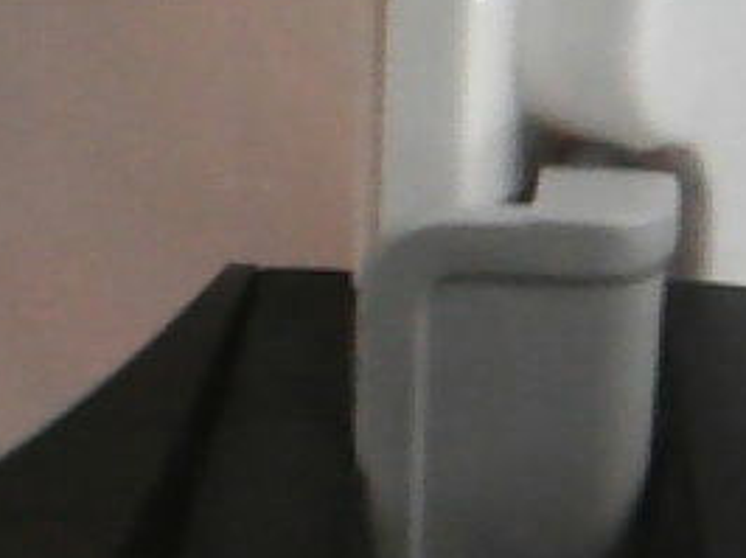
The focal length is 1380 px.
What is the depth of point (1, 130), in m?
0.15
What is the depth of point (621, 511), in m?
0.09
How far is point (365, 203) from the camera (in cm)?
11.2
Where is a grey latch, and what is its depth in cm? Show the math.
Location: (511, 315)
Edges: (368, 485), (637, 493)
Span in the image = sqrt((637 - 368)^2 + (493 - 485)^2) = 269 px
Actual span ≈ 1.8 cm
Distance from the camera = focal length * actual span / span in the image = 1380 * 1.8 / 269 = 9.2 cm
